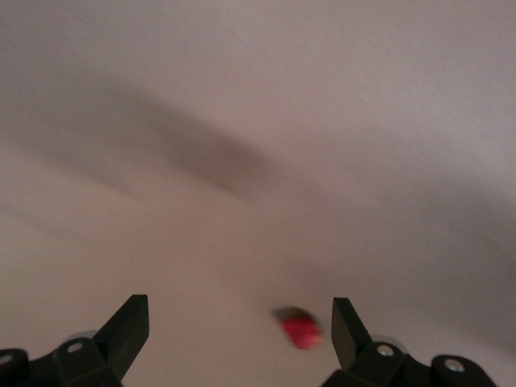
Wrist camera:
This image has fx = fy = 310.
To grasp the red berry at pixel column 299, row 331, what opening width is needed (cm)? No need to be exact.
~3 centimetres

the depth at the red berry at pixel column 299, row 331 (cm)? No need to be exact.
~30 centimetres

